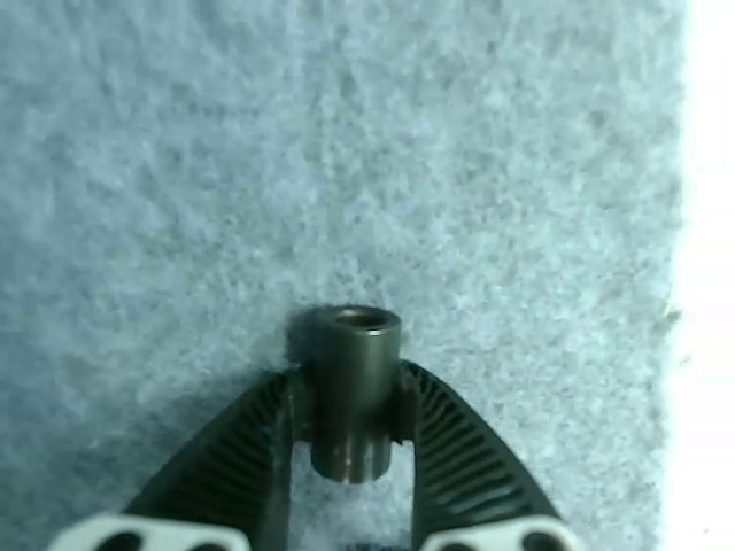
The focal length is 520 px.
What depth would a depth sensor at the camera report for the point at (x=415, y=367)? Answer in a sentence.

It's about 11.7 centimeters away.

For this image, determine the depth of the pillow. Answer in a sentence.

I'd need a view that shows the pillow, and this one doesn't.

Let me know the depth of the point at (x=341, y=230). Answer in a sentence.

The camera is 11.2 centimeters from the point at (x=341, y=230).

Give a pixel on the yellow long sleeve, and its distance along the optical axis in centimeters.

I don't see the yellow long sleeve anywhere in the frame.

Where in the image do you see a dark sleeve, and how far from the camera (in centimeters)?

(x=354, y=343), 10.2 centimeters

